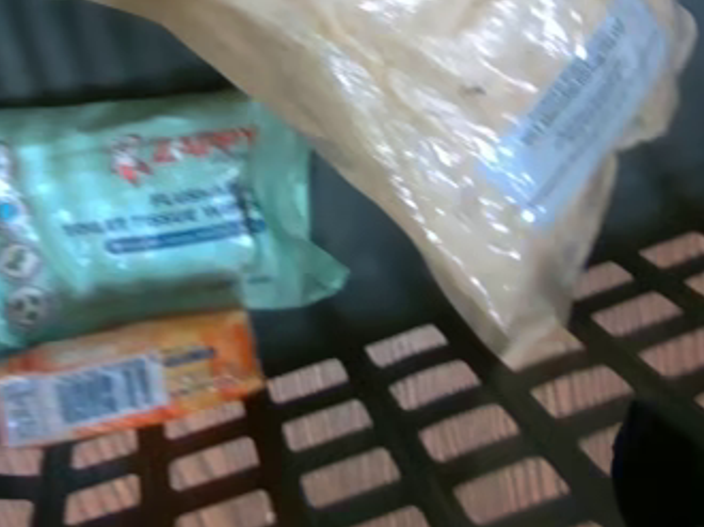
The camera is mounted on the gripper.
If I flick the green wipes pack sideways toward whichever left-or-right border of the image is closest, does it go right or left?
left
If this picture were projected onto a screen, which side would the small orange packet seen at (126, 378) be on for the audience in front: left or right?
left
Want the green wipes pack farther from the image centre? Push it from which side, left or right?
right
